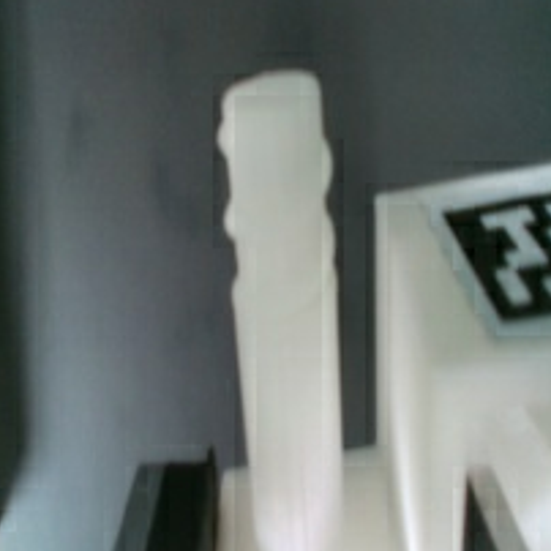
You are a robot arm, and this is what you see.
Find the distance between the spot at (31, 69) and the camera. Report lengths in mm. Its depth is about 152 millimetres.
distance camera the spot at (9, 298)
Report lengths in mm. Around 167 millimetres.
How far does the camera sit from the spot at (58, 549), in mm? Maybe 186 millimetres.
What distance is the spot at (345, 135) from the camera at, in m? Looks like 0.155 metres.
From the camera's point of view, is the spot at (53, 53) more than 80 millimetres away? Yes
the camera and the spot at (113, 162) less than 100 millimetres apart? No
